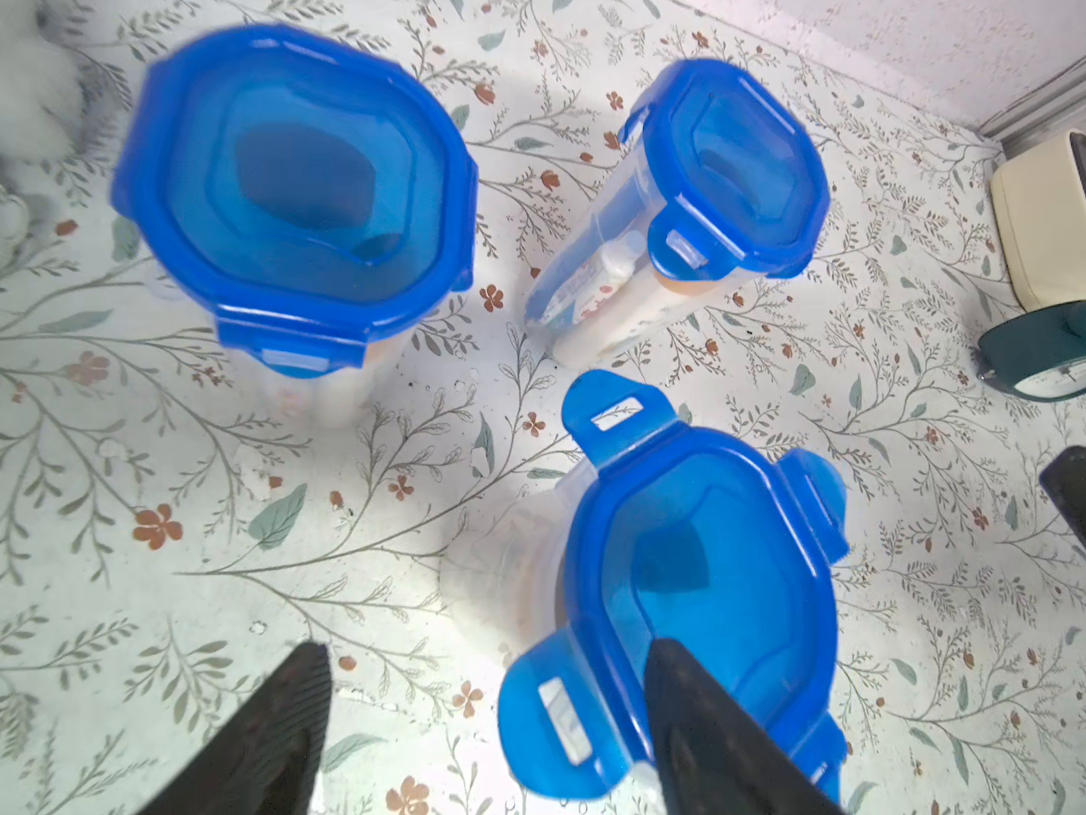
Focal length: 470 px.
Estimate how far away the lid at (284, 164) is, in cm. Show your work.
Real size ≈ 8.6 cm
Endpoints: (189, 44), (410, 324)
Apparent size = √((410 - 189)² + (324 - 44)²) = 357 px
Distance = focal length · real size / apparent size = 470 · 8.6 / 357 = 11.3 cm
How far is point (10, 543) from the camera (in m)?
0.193
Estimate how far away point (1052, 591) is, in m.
0.400
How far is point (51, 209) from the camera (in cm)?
22.7
